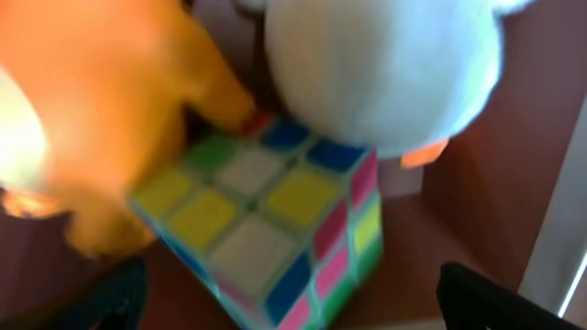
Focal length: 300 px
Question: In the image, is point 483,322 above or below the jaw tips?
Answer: In the image, point 483,322 is below the jaw tips.

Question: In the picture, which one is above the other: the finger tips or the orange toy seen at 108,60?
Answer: The orange toy seen at 108,60 appears above the finger tips in the picture.

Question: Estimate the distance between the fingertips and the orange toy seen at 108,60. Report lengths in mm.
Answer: The distance separating the orange toy seen at 108,60 from the fingertips is 80 millimetres.

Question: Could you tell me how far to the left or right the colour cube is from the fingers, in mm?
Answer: Compared with the fingertips, the colour cube sits off to the side by 8 millimetres to the left.

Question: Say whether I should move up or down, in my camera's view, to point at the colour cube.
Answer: To point right at the colour cube, the image-frame shift for the gripper is up.

